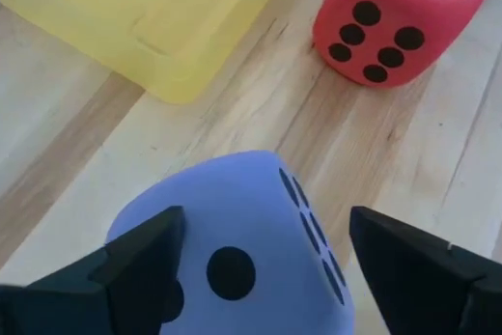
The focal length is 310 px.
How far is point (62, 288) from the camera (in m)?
0.054
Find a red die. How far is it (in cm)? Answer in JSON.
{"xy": [385, 27], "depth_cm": 18.4}
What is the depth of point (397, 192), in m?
0.219
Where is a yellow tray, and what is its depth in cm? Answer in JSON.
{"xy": [161, 34], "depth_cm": 23.0}
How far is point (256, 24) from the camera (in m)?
0.243
